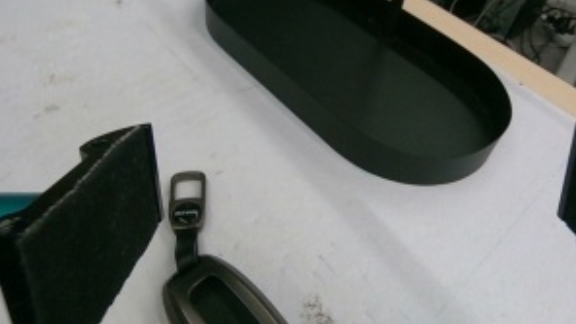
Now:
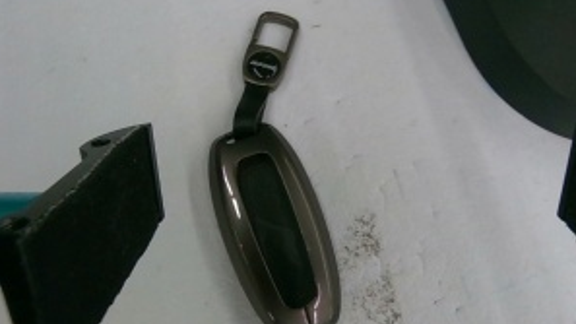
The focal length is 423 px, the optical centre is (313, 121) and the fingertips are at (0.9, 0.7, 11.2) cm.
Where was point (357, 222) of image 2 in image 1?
[306, 307]
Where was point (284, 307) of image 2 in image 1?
out of view
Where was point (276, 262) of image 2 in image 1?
out of view
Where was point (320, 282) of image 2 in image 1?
out of view
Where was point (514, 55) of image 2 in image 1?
[369, 140]
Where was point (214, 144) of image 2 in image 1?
[164, 288]
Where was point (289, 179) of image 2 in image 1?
[240, 290]
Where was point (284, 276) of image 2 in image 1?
out of view
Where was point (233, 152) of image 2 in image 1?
[183, 284]
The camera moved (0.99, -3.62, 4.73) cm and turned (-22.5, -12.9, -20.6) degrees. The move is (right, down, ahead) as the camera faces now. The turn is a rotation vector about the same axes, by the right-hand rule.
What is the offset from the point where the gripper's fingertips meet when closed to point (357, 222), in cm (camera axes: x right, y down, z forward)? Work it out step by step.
Same point in image 1: (306, 307)
Lens distortion: small
Without the rotation = (306, 307) rotated by (22.5, 12.9, 20.6) degrees = (366, 137)
Shift in y = 137 - 222 = -85 px
Pixels from centre = 137 - 121 = 16 px
Depth = (focal length × move down - pixels from centre × move ahead) / shift = (423 × (-3.62) - 16 × 4.73) / (-85) = (-1531.26 - 75.68) / (-85) = -1606.94 / (-85) = 18.9 cm
Right of the camera = (x - centre x) × depth / focal length = (357 - 313) × 18.9 / 423 = 2.0 cm
Down from the camera = (y - centre y) × depth / focal length = (222 - 121) × 18.9 / 423 = 4.5 cm
Offset = (right, down, depth) - fingertips = (2.0, 4.5, 18.9) - (0.9, 0.7, 11.2) = (1.1, 3.8, 7.7) cm
Between the fingers? no
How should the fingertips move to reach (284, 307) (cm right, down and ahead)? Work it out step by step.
Same point in image 1: out of view, so can't triangulate
Depth ≈ 15.9 cm
Right of the camera = (x - centre x) × depth / focal length = (284 - 313) × 15.9 / 423 = -1.1 cm
Down from the camera = (y - centre y) × depth / focal length = (307 - 121) × 15.9 / 423 = 7.0 cm
Offset = (right, down, depth) - fingertips = (-1.1, 7.0, 15.9) - (0.9, 0.7, 11.2) = (-2.0, 6.3, 4.7) cm
Between the fingers? no
